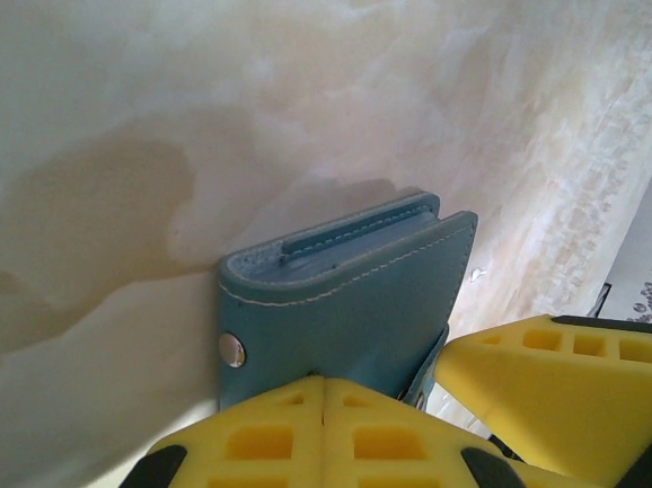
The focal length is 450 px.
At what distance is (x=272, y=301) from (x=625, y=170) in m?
0.382

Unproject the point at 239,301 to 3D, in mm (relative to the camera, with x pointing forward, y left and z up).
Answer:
(76, 15, -10)

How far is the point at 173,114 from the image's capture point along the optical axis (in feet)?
0.208

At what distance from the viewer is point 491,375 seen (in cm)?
13.0

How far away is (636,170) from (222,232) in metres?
0.444

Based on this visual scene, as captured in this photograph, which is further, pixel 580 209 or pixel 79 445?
pixel 580 209

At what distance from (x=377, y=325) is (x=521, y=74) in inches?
3.97

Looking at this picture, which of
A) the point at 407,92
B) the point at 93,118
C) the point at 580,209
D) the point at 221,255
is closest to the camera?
the point at 93,118

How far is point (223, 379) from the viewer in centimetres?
9.0

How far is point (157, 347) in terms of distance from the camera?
78 millimetres

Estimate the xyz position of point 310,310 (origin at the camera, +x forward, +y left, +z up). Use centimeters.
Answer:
(7.9, 0.3, -1.2)

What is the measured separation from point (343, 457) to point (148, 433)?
0.044 metres

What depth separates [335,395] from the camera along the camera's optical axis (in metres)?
0.081

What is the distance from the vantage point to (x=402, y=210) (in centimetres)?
11.5

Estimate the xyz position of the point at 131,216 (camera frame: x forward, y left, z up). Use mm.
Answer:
(65, 29, 4)

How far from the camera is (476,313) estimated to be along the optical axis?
21.1 cm

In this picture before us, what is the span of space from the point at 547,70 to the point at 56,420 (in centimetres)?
17.6

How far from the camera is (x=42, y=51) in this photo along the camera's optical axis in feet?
0.161

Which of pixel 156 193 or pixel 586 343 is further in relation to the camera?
pixel 586 343

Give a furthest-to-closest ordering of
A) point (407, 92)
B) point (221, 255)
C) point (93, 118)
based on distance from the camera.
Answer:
point (407, 92) > point (221, 255) > point (93, 118)

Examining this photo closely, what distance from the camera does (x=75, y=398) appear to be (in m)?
0.070

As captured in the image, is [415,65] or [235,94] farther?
[415,65]

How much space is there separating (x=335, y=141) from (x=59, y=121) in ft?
0.170
